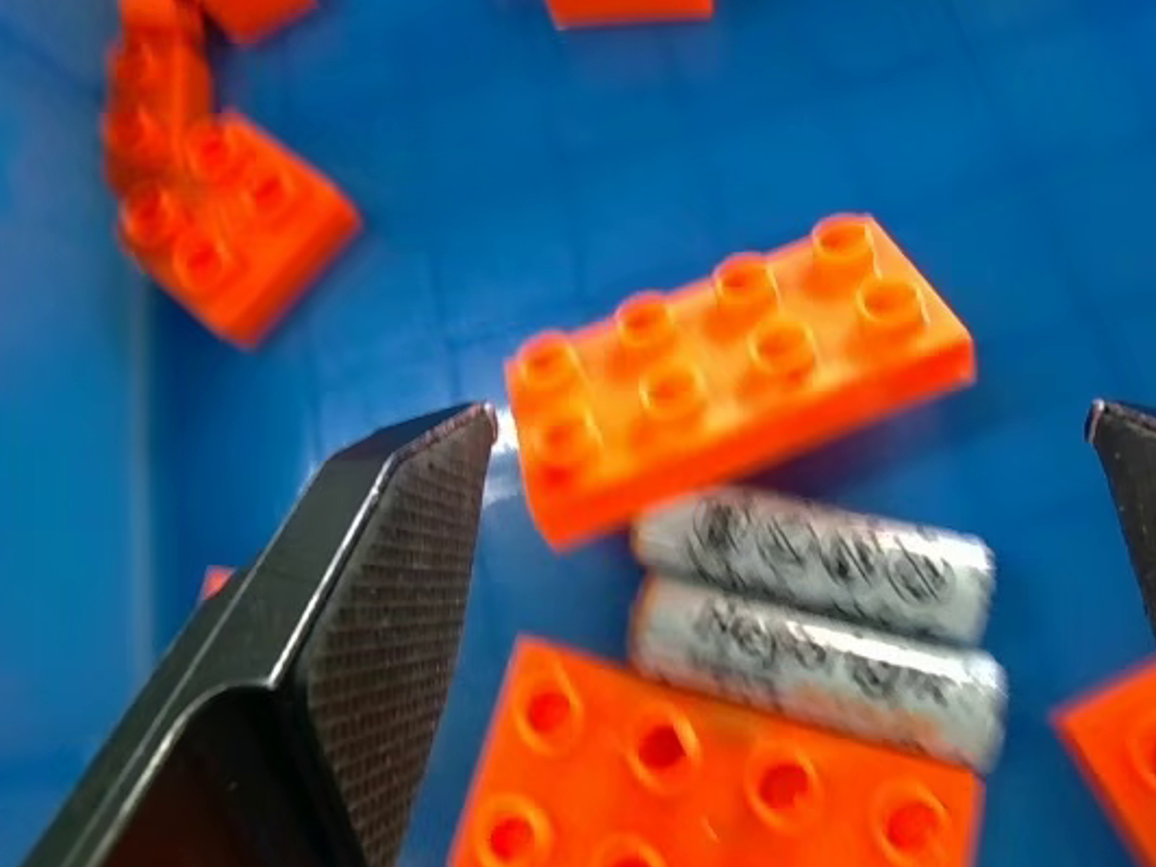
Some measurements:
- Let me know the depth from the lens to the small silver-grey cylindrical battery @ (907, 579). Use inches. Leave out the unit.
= 4.5
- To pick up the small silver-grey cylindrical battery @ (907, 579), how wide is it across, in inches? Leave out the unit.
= 0.6
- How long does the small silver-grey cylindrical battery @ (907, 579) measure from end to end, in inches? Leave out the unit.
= 1.9
